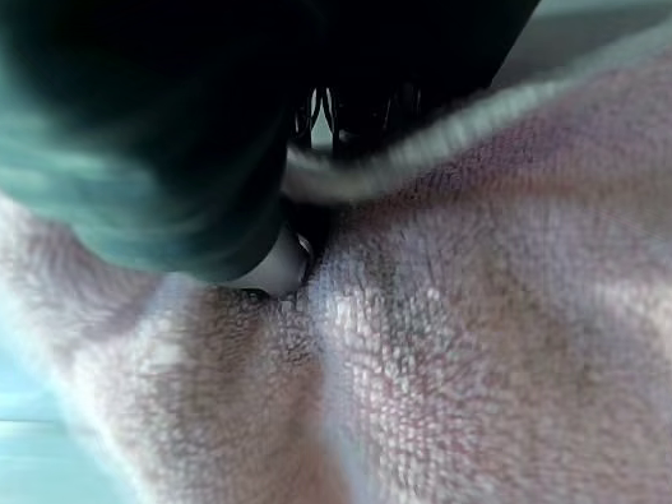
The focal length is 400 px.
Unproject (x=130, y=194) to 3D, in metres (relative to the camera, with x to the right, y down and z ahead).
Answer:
(-0.034, -0.009, 0.067)

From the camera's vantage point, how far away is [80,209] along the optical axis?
7.2 centimetres

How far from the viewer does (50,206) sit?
2.77 inches

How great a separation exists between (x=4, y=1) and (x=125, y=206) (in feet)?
0.11

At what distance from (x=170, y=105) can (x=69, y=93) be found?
0.043 feet

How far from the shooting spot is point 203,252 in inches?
3.30

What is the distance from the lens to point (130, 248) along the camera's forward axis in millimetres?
82

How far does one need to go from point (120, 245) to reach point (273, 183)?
0.03 metres

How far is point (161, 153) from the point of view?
0.199ft

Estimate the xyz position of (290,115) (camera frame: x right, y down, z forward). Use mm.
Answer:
(-9, -27, 82)

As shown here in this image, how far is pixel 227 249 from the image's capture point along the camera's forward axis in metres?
0.09

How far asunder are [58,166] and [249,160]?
29 mm

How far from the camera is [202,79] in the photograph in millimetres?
61

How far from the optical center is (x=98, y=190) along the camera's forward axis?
2.56 inches

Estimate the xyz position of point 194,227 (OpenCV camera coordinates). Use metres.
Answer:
(-0.027, -0.005, 0.077)

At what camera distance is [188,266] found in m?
0.09

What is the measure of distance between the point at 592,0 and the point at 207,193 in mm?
140
